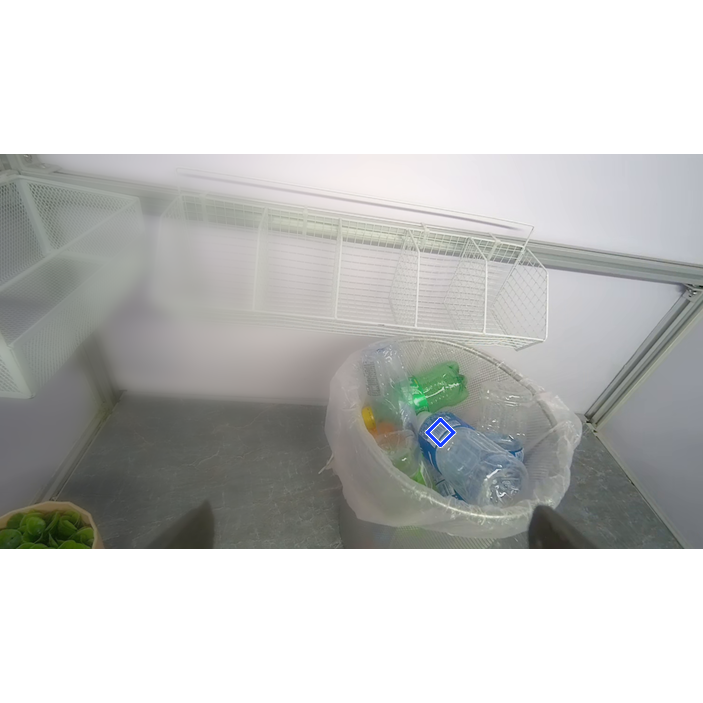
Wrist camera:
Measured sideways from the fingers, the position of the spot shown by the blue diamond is 3.7 in to the right.
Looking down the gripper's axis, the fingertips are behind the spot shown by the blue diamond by 8.8 in.
